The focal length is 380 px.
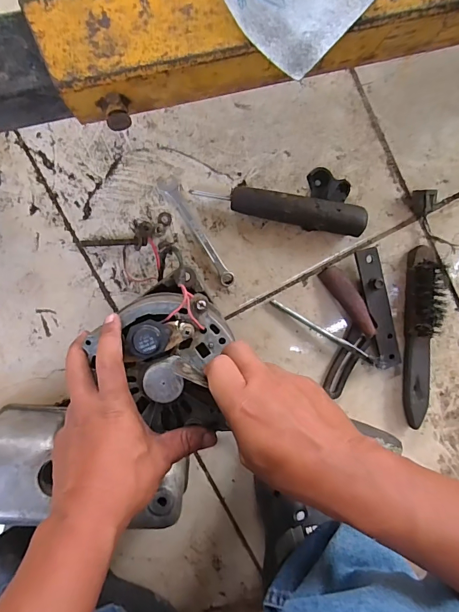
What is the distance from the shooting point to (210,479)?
51.0 centimetres

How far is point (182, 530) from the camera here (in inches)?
20.07

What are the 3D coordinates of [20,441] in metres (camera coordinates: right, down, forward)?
(-0.231, 0.149, 0.422)

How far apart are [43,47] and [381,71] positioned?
0.390m

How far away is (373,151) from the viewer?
0.489 metres

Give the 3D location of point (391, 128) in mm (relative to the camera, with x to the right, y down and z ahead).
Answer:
(207, -226, 488)

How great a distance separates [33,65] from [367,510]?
1.306ft

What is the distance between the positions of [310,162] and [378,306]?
7.95 inches

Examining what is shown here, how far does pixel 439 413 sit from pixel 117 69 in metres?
0.553

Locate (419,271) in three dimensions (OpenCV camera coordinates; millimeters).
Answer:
(234, -43, 472)

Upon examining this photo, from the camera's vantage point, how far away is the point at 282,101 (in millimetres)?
476

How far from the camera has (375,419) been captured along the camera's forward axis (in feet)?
1.703

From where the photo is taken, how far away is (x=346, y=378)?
19.90 inches

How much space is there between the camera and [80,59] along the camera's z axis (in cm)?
29.7

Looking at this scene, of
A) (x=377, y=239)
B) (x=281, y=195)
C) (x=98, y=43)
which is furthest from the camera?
(x=377, y=239)

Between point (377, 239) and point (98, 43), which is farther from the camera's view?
point (377, 239)

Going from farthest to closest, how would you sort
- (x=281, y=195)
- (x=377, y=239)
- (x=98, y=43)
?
(x=377, y=239)
(x=281, y=195)
(x=98, y=43)

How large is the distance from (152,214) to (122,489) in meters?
0.320

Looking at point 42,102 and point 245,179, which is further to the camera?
point 245,179

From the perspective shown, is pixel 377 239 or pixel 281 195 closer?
pixel 281 195

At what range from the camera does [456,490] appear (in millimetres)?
234

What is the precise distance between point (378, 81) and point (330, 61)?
6.34 inches

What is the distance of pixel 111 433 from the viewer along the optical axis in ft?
0.942
